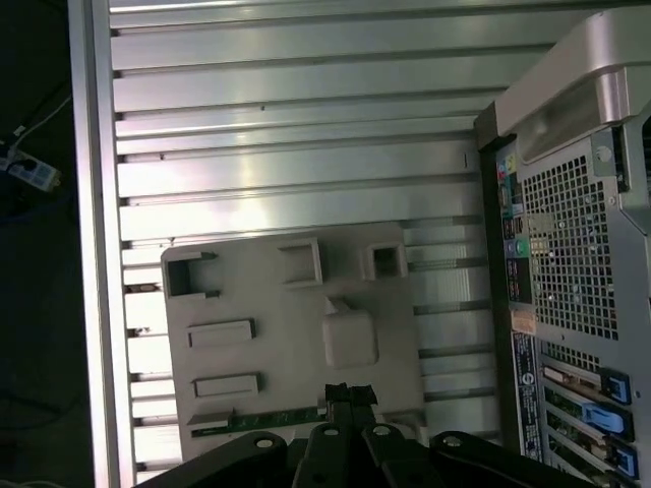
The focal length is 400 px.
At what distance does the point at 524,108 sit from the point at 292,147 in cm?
19.3

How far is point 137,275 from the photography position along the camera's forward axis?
36.2 cm

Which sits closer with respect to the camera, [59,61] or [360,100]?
[360,100]

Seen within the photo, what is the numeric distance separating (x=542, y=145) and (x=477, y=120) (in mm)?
72

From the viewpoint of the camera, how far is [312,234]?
362 millimetres

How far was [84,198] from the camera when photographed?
36.2 centimetres

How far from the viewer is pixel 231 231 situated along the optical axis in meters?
0.365

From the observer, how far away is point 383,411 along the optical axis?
1.170 ft

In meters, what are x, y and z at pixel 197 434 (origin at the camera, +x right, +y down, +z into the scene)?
(-0.105, 0.152, 0.328)

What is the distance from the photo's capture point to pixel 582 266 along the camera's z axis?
25.4 centimetres

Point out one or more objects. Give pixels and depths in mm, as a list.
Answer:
- square block (351, 339): 220 mm

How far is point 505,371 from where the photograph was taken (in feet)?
1.143

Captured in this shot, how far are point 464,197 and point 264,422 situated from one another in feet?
0.876

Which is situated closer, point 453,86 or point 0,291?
point 453,86

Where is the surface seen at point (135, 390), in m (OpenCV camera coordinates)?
(-0.170, 0.127, 0.358)

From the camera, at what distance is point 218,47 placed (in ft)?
1.214

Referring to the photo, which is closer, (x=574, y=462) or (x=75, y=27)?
(x=574, y=462)

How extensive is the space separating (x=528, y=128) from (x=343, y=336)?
219 mm
